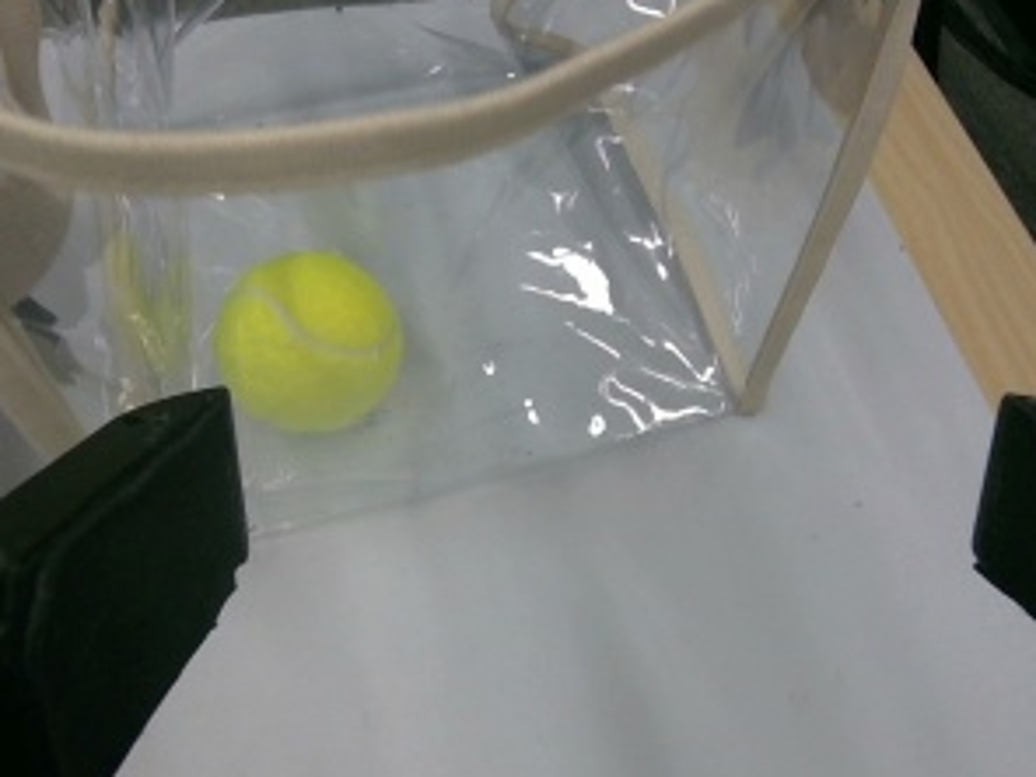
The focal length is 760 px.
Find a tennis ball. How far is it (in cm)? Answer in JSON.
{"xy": [306, 327], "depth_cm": 25.6}
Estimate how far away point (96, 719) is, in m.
0.061
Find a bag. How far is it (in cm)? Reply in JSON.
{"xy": [652, 162], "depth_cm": 38.1}
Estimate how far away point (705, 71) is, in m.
0.404
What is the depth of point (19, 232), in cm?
14.4
